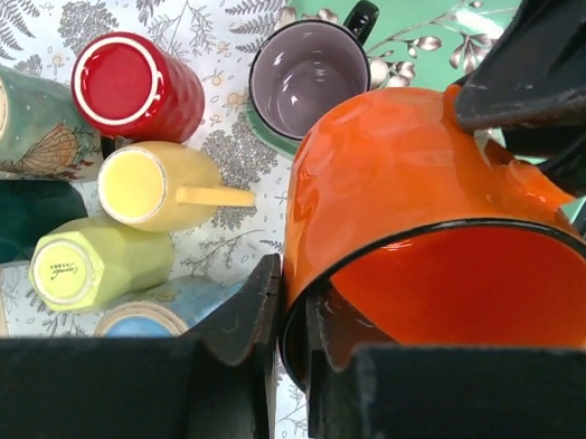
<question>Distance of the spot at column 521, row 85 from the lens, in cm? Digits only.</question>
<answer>9.9</answer>
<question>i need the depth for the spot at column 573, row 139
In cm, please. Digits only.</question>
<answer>10.1</answer>
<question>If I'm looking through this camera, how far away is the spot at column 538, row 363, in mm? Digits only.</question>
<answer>33</answer>
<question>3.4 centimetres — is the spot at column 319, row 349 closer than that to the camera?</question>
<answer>no</answer>
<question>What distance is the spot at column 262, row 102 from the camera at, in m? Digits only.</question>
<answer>0.344</answer>
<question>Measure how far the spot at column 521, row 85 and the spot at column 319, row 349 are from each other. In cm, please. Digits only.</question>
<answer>7.6</answer>
